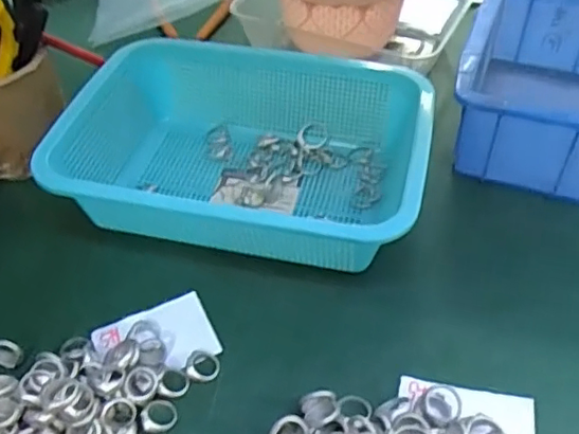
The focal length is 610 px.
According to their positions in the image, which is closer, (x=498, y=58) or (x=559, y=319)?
(x=559, y=319)

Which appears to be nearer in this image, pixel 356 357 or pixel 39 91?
pixel 356 357

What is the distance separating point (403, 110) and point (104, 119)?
237 millimetres

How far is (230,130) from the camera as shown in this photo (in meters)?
0.538

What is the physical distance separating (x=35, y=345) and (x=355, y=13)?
0.384 m

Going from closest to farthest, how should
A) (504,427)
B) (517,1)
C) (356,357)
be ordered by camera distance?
(504,427) < (356,357) < (517,1)

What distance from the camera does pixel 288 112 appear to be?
531mm

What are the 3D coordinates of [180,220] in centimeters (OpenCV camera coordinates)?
(-8.0, 0.3, 44.8)

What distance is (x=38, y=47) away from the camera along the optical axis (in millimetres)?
475

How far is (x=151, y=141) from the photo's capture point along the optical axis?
1.709ft

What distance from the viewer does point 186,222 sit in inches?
17.61

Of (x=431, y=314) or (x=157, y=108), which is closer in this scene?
(x=431, y=314)

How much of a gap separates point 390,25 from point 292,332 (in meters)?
0.338

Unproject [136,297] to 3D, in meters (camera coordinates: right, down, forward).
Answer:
(-0.111, 0.058, 0.443)

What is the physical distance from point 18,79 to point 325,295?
0.279 metres

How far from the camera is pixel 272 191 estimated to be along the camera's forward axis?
1.619ft

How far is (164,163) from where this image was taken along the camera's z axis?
0.514 metres

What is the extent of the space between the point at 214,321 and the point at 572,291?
0.821 feet

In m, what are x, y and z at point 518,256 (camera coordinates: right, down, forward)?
(0.171, 0.030, 0.459)

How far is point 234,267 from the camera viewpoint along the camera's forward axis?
17.83 inches

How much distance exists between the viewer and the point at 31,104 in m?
0.479

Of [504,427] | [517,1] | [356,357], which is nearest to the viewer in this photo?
[504,427]

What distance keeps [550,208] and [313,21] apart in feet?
0.886
